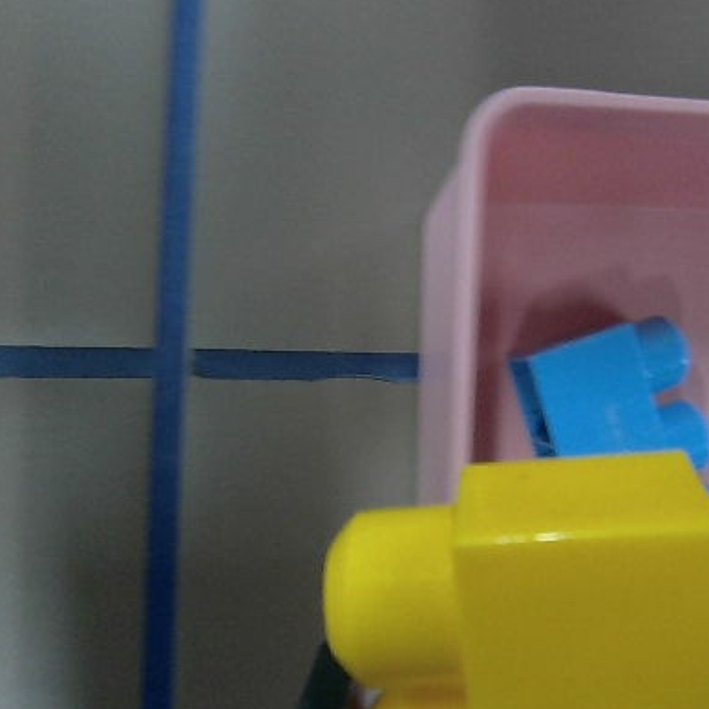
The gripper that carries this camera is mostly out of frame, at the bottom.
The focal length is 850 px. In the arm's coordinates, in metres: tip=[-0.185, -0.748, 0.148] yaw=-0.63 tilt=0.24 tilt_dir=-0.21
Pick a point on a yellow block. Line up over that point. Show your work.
Yellow block: at (587, 644)
Spot straight below the gripper: (529, 674)
Offset right in the picture ≈ -0.003 m
Offset up in the picture ≈ 0.019 m
Picture right, in the arm's axes = (cos(yaw), sin(yaw)) = (cos(-0.63), sin(-0.63)) = (0.808, -0.589)
Picture up, in the arm's axes = (-sin(yaw), cos(yaw)) = (0.589, 0.808)
Move = offset right * picture right + offset up * picture up = -0.003 * (0.808, -0.589) + 0.019 * (0.589, 0.808) = (0.009, 0.017) m
Target = tip + move = (-0.185, -0.748) + (0.009, 0.017) = (-0.176, -0.731) m
Length of the move = sqrt(0.009^2 + 0.017^2) = 0.019 m
Already lined up (within 0.02 m)? 0.019 < 0.02, so yes
